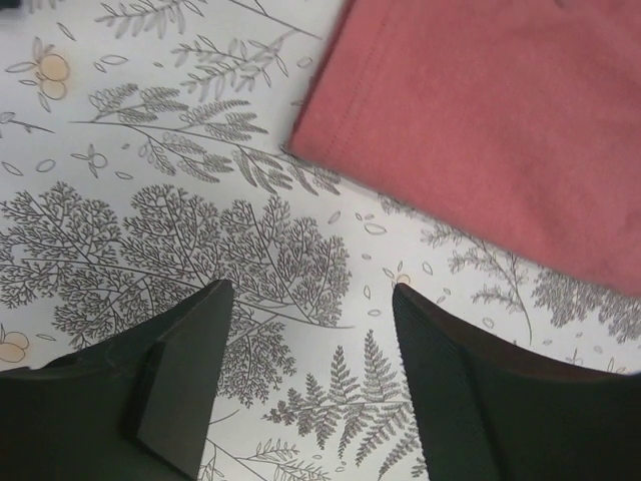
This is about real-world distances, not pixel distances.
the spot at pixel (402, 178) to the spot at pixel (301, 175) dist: 4.5 centimeters
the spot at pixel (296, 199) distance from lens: 17.8 centimeters
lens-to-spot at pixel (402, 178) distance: 17.5 centimeters
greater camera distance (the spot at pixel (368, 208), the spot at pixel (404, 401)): the spot at pixel (404, 401)
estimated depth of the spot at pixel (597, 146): 19.9 centimeters
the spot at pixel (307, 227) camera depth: 18.2 centimeters
